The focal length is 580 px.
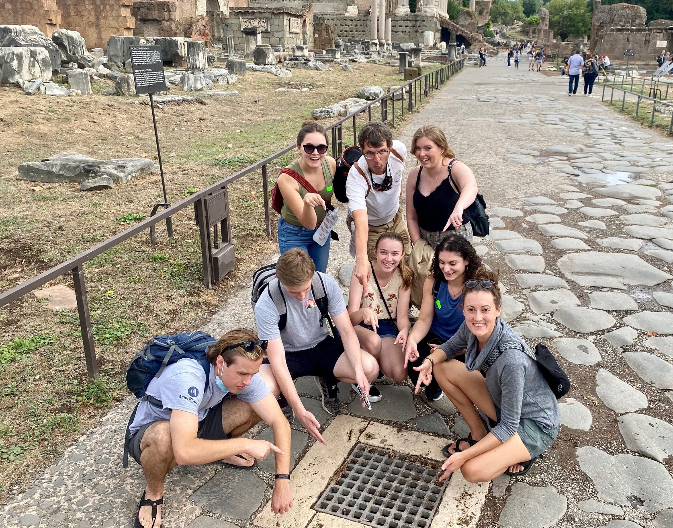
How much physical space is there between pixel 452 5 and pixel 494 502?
81.3 m

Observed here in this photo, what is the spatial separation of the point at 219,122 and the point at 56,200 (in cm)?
623

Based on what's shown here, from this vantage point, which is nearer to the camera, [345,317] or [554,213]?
[345,317]

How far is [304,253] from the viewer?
297cm

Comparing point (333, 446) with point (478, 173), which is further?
point (478, 173)

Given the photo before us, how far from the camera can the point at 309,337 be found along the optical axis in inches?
129

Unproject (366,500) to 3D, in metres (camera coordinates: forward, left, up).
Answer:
(2.72, -0.14, -1.10)

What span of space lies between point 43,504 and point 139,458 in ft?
1.64

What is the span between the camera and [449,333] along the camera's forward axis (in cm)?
337

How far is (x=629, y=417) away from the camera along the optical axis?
124 inches

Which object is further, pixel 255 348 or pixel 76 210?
pixel 76 210

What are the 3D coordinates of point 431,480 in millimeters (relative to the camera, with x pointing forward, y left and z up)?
(2807, -460, -1045)

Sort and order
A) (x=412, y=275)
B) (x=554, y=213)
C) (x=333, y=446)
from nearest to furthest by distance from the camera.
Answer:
(x=333, y=446) < (x=412, y=275) < (x=554, y=213)

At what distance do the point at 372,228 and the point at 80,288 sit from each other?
1.88 metres

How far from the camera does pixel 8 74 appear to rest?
1277cm

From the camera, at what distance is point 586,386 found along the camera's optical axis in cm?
346

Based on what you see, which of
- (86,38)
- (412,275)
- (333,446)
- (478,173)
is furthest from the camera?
(86,38)

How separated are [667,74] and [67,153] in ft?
96.6

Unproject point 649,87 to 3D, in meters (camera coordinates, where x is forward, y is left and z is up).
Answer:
(20.94, -11.38, 6.40)

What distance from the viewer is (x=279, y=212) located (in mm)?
4089

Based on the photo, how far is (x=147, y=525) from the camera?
8.14ft

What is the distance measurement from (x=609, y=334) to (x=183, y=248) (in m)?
3.91

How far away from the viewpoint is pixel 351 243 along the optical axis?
13.4ft
